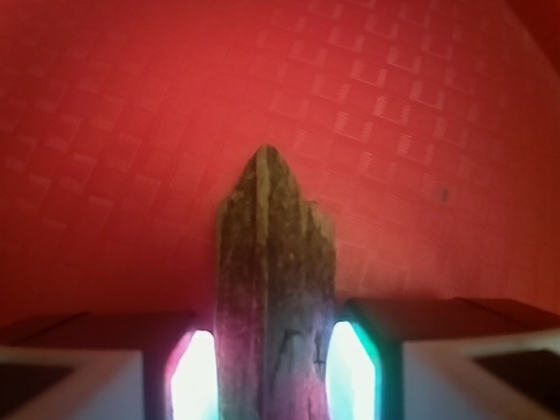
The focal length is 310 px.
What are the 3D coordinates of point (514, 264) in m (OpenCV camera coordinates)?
(0.061, 0.014, 0.080)

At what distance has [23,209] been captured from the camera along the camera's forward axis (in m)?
0.068

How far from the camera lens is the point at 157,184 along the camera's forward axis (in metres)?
0.074

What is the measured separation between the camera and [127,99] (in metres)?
0.077

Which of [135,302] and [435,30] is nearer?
[135,302]

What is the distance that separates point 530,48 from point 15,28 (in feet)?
0.522

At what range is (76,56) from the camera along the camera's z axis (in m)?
0.078

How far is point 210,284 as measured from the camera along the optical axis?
71 millimetres

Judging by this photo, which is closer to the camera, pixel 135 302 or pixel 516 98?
pixel 135 302

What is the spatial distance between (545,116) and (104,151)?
0.126 meters

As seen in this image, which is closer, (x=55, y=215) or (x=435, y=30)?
(x=55, y=215)

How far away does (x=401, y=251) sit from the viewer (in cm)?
7.7

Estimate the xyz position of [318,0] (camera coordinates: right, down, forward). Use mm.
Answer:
(12, -61, 90)

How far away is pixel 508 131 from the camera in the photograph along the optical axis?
0.088 meters

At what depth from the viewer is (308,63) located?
0.278 feet

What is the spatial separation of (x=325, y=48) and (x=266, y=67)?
1.8 cm

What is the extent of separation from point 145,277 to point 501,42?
0.125 metres

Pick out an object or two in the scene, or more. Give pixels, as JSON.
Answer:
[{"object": "wood chip", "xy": [274, 257]}]
